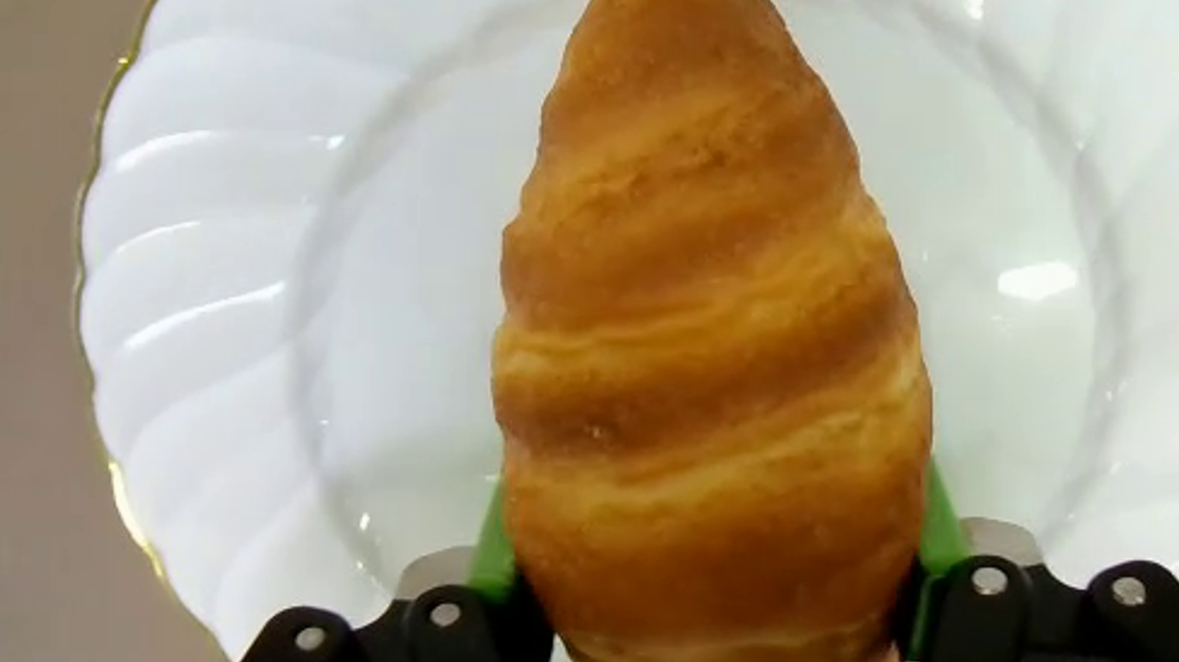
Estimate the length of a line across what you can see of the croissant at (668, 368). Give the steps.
Physical span ≈ 5.3 cm
Opposite edges: (494, 368), (924, 368)
Apparent span = 924 - 494 = 430 px
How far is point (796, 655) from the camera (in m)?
0.105
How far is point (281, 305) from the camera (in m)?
0.131
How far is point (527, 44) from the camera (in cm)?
12.1
